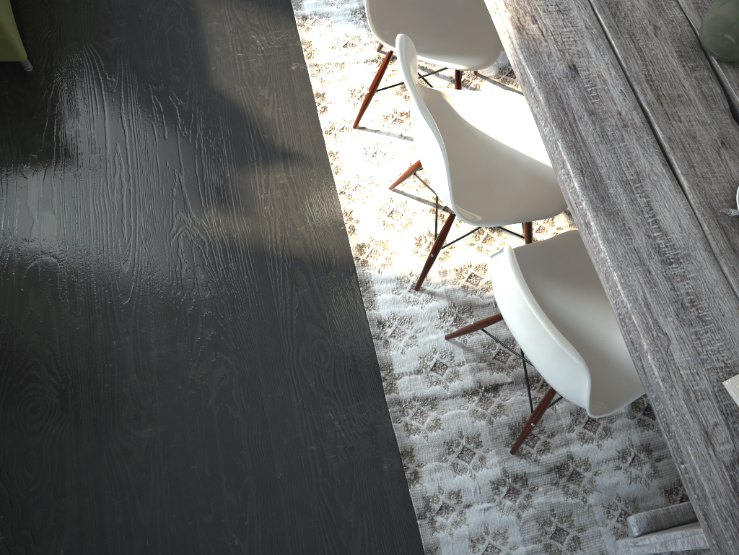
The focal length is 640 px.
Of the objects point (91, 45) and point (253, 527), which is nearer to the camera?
point (253, 527)

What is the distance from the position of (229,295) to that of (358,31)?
47.7 inches

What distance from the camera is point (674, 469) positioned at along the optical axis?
6.14 ft

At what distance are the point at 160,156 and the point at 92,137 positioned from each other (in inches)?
9.9

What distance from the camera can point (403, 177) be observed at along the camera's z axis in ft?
6.89

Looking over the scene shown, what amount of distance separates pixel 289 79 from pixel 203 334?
3.40ft

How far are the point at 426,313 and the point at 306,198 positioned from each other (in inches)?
22.6

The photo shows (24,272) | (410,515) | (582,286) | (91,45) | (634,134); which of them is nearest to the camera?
(634,134)

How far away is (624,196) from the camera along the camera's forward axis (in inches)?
52.2

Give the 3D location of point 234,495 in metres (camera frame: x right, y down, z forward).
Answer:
(-0.37, 0.60, 1.75)

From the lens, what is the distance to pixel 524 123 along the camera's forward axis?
1857 mm

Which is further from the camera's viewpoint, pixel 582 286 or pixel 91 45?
pixel 91 45

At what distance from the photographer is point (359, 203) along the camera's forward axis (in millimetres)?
2184

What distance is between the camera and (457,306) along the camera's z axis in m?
2.04

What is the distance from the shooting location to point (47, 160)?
2.16m

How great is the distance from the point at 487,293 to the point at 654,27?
89 cm

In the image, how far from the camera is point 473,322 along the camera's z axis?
6.04 feet

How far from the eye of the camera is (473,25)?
202cm

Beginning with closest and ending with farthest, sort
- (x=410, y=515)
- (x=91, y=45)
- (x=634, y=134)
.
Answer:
(x=634, y=134) → (x=410, y=515) → (x=91, y=45)

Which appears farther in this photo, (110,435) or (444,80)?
(444,80)

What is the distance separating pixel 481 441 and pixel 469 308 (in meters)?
0.42

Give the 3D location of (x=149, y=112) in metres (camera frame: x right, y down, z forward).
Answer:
(-0.78, -0.59, 2.28)

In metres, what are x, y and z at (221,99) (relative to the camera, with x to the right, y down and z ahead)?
(-0.54, -0.65, 2.33)
